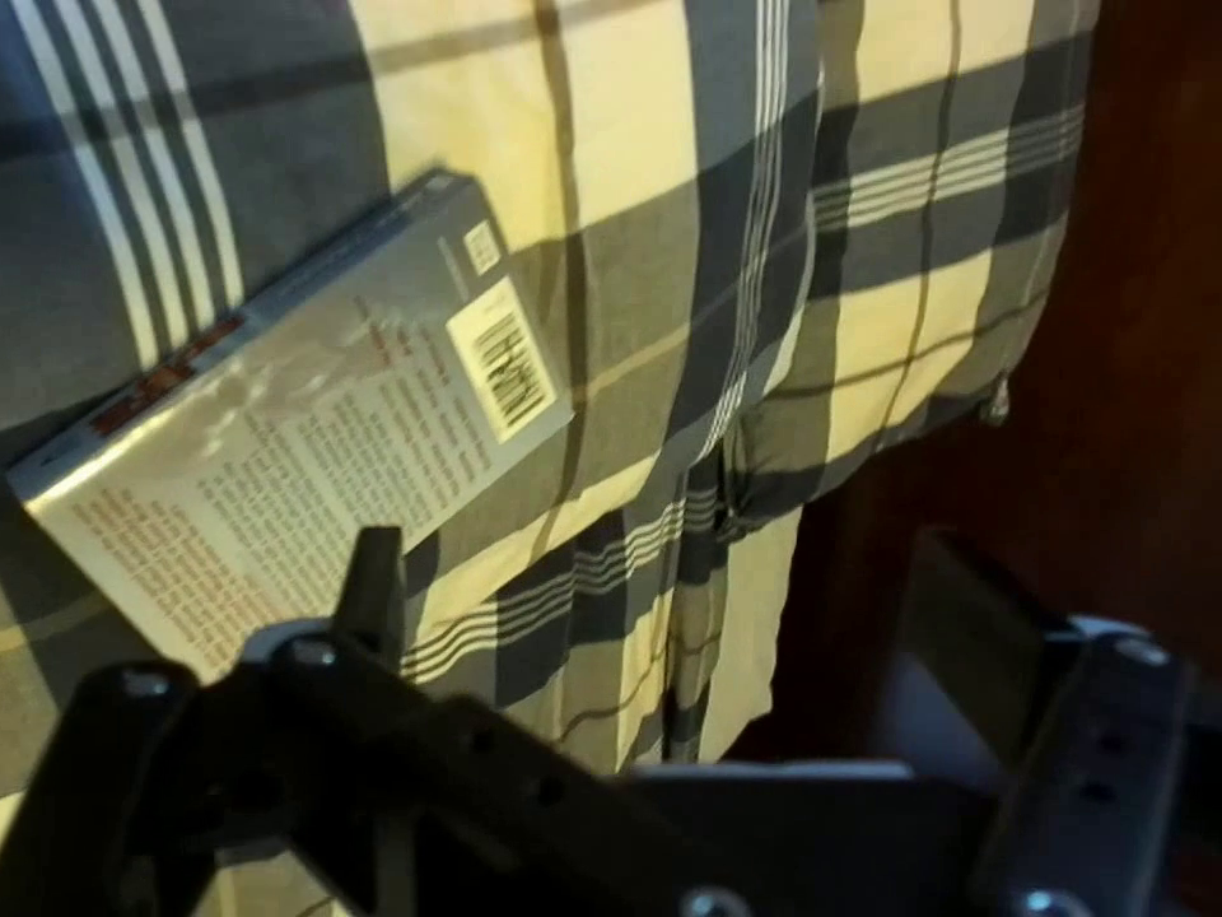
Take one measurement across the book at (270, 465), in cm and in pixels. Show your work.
Actual size ≈ 18.2 cm
Edge pixels: (98, 588), (517, 290)
Apparent size = √((517 - 98)² + (588 - 290)²) = 514 px
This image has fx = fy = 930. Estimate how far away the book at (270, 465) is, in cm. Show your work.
Distance from the camera = focal length × actual size / apparent size = 930 × 18.2 / 514 = 32.9 cm
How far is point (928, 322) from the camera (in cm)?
79.5
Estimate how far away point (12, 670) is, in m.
0.315
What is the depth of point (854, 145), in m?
0.691
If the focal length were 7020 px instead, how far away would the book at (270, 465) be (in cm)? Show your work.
Distance from the camera = focal length × actual size / apparent size = 7020 × 18.2 / 514 = 248.6 cm
